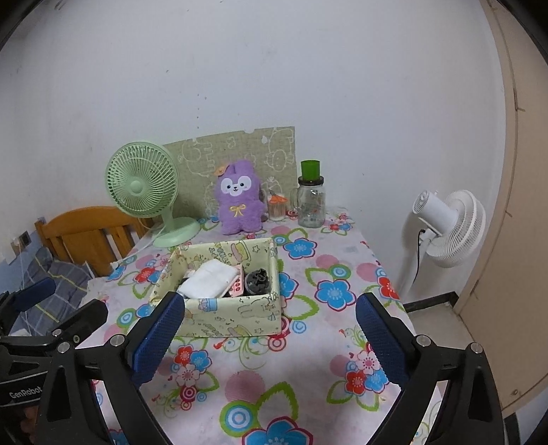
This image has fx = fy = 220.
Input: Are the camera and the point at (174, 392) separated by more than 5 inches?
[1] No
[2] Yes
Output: [2]
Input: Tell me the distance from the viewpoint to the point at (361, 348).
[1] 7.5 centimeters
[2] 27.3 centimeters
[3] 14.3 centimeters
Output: [2]
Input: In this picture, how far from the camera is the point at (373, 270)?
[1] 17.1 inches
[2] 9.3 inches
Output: [1]
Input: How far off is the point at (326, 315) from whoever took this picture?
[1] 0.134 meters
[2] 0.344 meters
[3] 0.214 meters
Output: [2]
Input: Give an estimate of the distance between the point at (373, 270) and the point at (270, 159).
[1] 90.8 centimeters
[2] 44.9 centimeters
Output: [2]
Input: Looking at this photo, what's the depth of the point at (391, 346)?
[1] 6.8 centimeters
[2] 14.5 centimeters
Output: [1]
